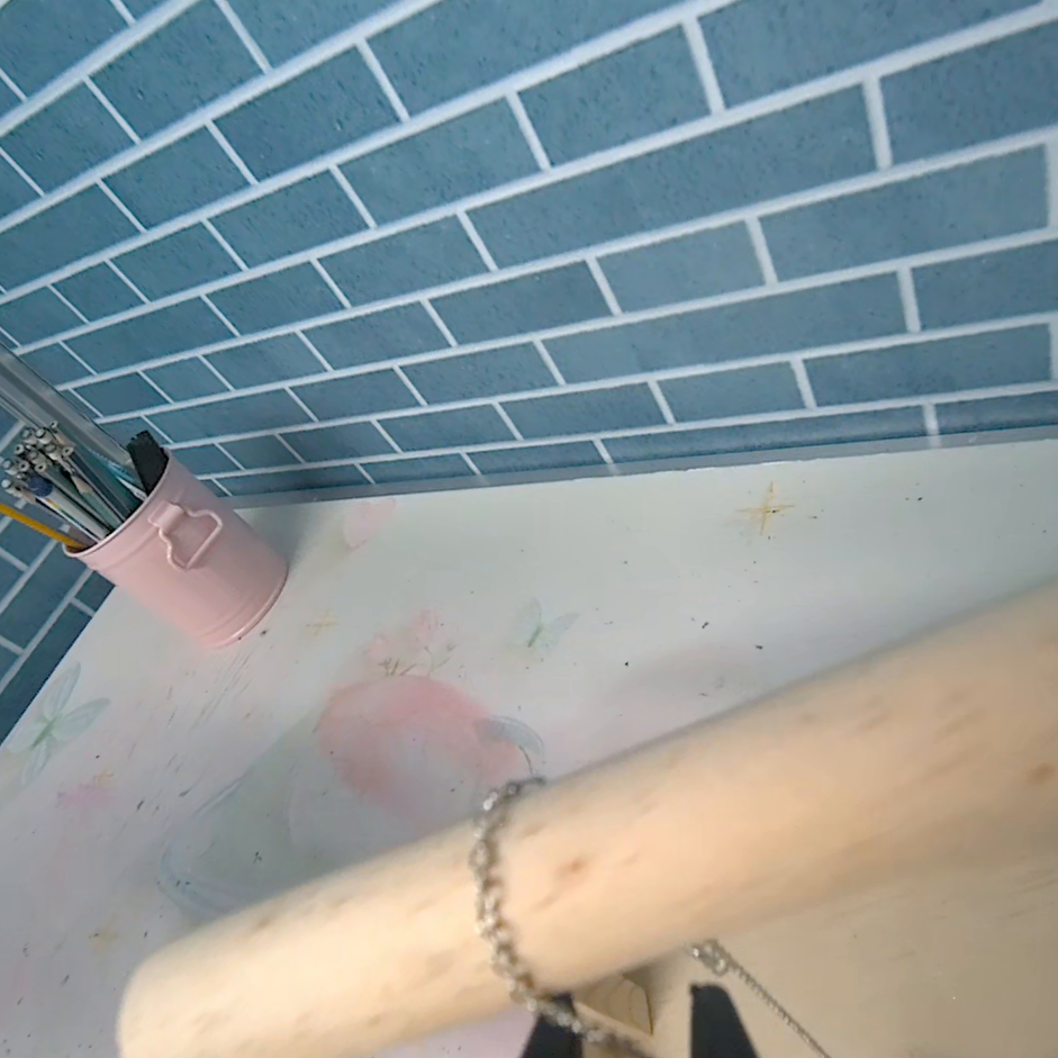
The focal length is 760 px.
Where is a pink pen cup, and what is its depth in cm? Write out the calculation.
Position in the image: (189, 559)
Edge pixels: (132, 514), (253, 625)
Size in pixels = √((253 − 132)² + (625 − 514)²) = 164 px
Actual size ≈ 11.3 cm
Distance from the camera = focal length × actual size ÷ size in pixels = 760 × 11.3 ÷ 164 = 52.4 cm
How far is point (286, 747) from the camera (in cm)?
49.6
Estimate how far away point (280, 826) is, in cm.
45.7
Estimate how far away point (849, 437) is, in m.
0.461
